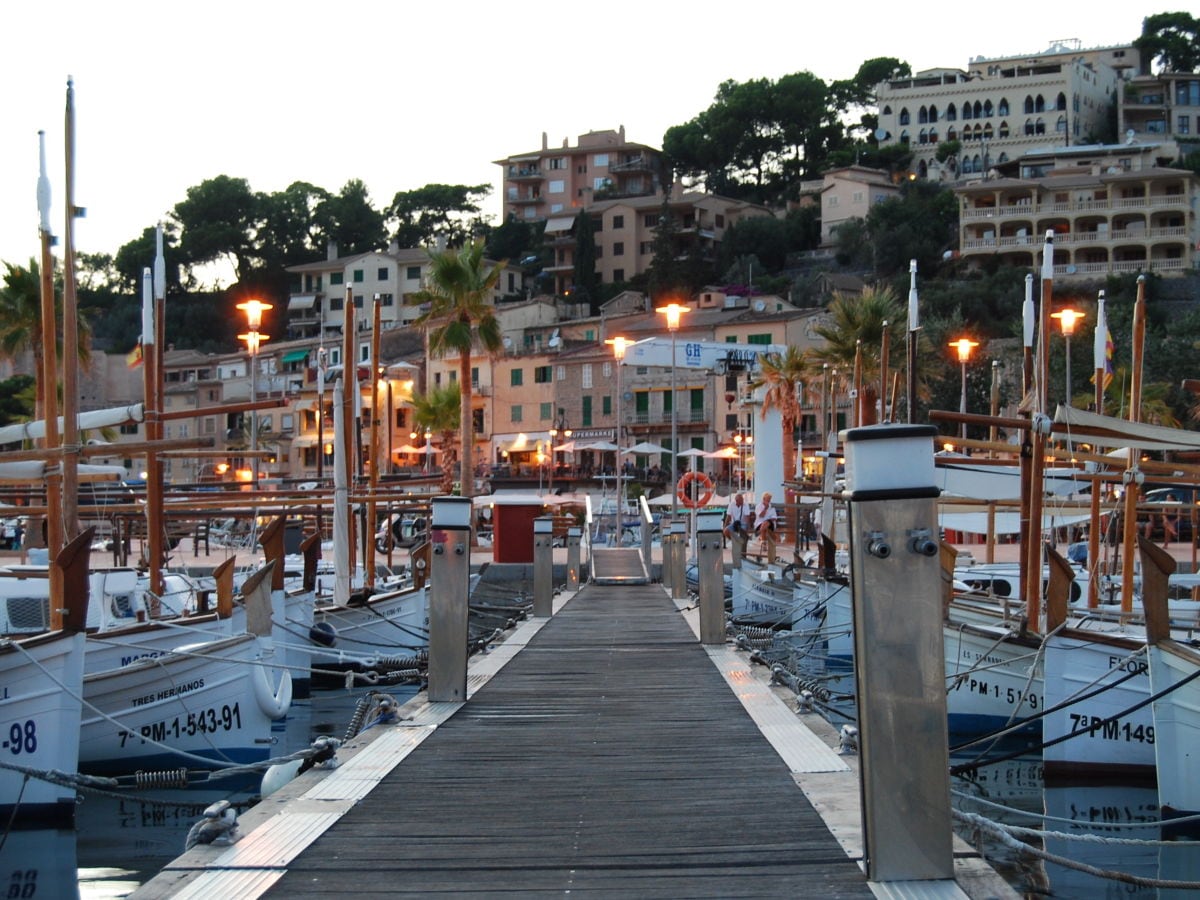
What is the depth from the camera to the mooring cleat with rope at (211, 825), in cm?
772.7
